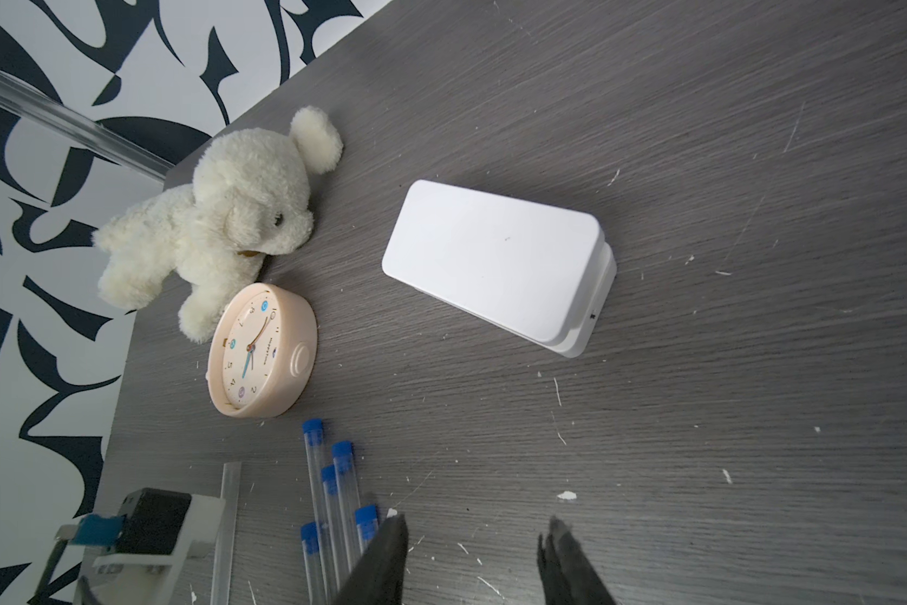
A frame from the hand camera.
I need to know whether the white box at x=515, y=260 is less than 6 cm from the hand's fingertips.
=> no
I need to know whether the clock at x=262, y=346 is less than 40 cm from the hand's fingertips.
=> yes
I need to know whether the cream plush toy at x=205, y=231 is less than 80 cm from the hand's fingertips.
=> yes
